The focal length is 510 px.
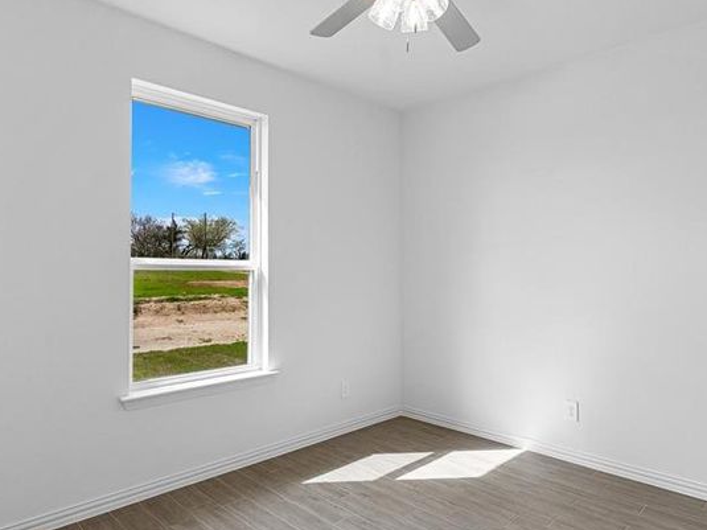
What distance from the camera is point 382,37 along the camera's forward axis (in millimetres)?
2933

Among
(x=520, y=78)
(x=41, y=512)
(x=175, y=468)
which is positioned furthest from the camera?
(x=520, y=78)

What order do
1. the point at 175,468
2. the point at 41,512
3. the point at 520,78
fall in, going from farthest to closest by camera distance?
the point at 520,78
the point at 175,468
the point at 41,512

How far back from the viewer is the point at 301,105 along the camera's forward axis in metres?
3.58

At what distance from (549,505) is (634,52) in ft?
8.51

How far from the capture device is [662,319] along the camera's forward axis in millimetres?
2752

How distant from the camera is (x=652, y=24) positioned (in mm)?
2683

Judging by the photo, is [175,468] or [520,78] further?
[520,78]

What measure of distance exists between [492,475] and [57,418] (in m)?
2.34

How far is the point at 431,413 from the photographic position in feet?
13.1

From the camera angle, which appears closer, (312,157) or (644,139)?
(644,139)

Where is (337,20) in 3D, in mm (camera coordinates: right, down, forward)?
(-56, -1007, 2137)

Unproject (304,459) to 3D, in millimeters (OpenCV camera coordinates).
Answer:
(-303, 1257, 3281)

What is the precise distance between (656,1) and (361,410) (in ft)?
10.4

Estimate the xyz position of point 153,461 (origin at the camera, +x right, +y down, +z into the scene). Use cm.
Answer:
(-107, 107, 282)

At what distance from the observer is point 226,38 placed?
9.91ft

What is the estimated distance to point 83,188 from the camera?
2.62 m

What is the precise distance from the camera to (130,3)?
8.75 feet

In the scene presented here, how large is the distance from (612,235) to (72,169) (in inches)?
117

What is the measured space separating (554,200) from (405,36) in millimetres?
1395

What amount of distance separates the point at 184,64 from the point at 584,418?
3.19 metres

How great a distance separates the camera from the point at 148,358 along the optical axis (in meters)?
2.95
